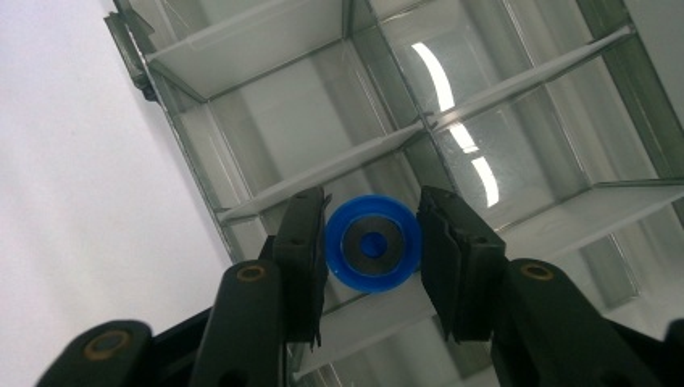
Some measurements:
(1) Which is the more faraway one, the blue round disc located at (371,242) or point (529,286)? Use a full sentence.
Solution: Measured from the camera, the farther of the blue round disc located at (371,242) and point (529,286) is the blue round disc located at (371,242).
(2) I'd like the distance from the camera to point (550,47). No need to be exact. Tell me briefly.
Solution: From the lens, point (550,47) is about 14 cm away.
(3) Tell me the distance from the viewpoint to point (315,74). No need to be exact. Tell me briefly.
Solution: From the lens, point (315,74) is about 14 cm away.
